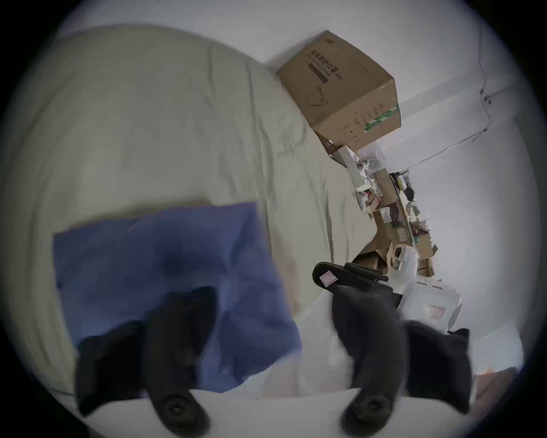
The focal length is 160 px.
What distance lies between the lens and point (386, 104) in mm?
555

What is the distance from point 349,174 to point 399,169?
215.2 cm

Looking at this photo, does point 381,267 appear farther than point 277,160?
Yes

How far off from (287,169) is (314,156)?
223 mm

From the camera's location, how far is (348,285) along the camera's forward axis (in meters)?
0.187

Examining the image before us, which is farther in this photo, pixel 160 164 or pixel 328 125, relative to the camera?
pixel 328 125

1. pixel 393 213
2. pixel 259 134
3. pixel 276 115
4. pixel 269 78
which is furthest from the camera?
pixel 393 213

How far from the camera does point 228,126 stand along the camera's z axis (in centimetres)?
28.1

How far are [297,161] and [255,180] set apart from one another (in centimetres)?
19.5

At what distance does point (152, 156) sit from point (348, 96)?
2.631 ft

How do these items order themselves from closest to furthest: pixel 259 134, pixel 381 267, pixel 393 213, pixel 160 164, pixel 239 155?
pixel 160 164 < pixel 239 155 < pixel 259 134 < pixel 381 267 < pixel 393 213

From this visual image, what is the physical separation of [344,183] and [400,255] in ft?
1.920

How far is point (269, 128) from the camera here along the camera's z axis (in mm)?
385

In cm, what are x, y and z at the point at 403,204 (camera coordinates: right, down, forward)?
(192.8, -23.0, 189.6)

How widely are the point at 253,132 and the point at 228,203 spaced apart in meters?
0.205

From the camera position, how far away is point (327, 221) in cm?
42.0

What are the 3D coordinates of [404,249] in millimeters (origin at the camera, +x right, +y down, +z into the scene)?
(172, 40, 167)

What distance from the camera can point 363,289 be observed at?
17.0cm

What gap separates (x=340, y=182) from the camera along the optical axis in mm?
644

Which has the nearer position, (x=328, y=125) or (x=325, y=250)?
(x=325, y=250)

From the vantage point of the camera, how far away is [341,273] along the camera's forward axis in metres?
0.197

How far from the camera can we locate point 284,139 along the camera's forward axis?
418 mm

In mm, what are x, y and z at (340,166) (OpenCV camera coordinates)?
(346, -281, 774)
